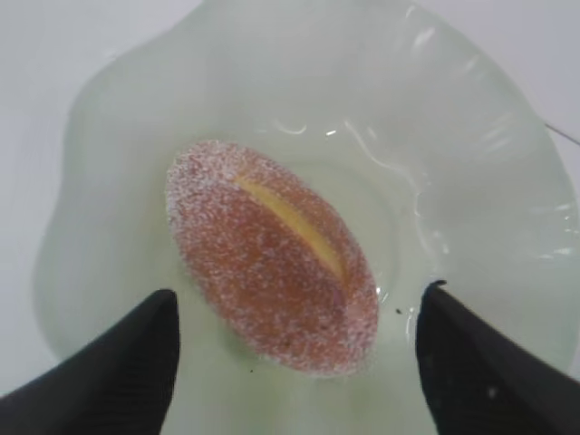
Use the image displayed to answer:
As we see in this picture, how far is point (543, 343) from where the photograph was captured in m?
0.189

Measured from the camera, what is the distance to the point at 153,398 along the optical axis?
0.330ft

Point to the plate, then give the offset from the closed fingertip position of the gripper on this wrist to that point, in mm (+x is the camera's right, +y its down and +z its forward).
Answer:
(472,182), offset (87, -42, 100)

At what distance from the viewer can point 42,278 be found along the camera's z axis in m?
0.201

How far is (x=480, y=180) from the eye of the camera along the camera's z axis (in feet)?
0.716

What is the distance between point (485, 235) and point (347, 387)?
10.0 cm

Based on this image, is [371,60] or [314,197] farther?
[371,60]

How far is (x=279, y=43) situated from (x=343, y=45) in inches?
1.14

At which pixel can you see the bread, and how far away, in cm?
(272, 254), 16.5 cm

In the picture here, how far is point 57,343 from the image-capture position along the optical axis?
0.198 meters

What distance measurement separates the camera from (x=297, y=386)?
213mm

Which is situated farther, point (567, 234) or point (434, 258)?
point (434, 258)

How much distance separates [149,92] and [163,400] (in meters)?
0.126

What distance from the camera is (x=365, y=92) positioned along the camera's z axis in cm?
21.9

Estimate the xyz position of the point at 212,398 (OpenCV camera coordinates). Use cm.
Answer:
(-3.6, 9.0, 20.6)

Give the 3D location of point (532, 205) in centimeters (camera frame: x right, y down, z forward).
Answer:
(11.1, 0.1, 20.7)

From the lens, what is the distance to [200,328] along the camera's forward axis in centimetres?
21.0

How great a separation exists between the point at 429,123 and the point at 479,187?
0.130 feet
